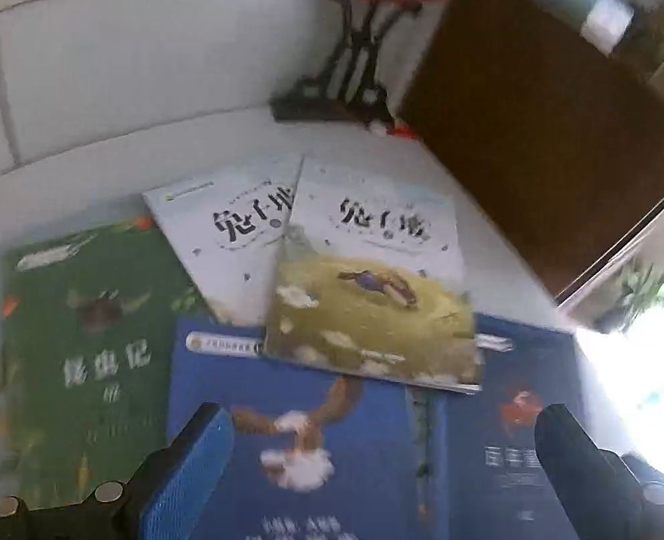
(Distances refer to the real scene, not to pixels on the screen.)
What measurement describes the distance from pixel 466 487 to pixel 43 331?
326mm

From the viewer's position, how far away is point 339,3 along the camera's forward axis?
0.36 metres

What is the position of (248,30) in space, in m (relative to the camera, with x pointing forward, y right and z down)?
(0.362, -0.092, -0.245)

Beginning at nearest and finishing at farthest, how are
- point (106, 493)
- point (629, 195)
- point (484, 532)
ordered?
point (106, 493) < point (484, 532) < point (629, 195)

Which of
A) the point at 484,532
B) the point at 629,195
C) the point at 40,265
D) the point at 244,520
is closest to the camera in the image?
the point at 244,520

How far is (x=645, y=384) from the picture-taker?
1.33 metres

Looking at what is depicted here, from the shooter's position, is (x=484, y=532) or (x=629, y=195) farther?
(x=629, y=195)

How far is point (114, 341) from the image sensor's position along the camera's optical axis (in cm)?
25.3

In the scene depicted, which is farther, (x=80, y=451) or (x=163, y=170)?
(x=163, y=170)

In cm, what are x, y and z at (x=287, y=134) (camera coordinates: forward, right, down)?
(43.5, -5.2, -15.0)

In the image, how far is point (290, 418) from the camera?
0.813ft

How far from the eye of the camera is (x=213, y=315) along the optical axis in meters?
0.28

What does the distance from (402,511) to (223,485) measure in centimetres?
11.6

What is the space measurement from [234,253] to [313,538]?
214 mm

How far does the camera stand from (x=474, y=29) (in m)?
0.42

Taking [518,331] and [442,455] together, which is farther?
[518,331]

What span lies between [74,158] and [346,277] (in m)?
0.30

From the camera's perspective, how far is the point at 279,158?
397 millimetres

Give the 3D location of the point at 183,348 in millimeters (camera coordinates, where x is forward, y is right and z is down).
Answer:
(253, -98, 50)

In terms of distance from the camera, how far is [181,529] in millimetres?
73

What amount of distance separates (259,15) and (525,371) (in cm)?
42.7

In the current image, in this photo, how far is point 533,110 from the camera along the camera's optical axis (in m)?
0.39

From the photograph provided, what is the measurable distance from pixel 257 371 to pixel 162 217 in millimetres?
151
